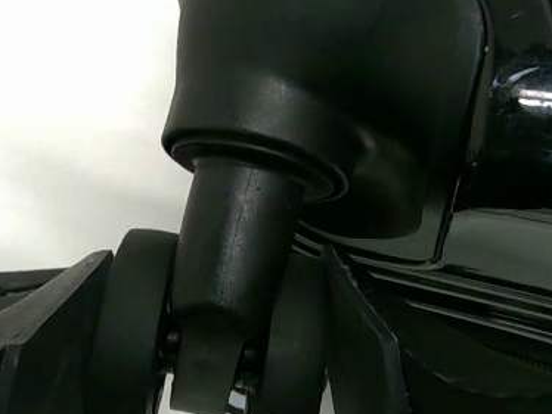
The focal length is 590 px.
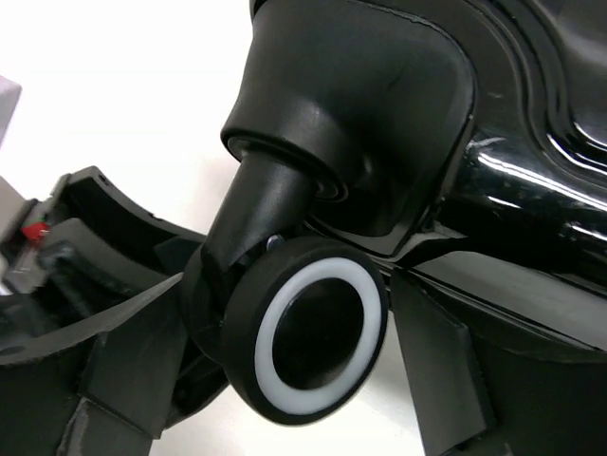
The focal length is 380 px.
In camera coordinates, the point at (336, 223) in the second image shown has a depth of 14.2 cm.
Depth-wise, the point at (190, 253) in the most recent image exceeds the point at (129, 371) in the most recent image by 11.4 cm.
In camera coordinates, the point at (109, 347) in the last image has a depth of 8.6 cm.
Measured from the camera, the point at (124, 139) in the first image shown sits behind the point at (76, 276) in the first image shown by 25.4 cm.
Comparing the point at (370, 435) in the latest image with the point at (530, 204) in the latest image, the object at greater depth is the point at (370, 435) in the latest image.
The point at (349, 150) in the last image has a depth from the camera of 11.2 cm.
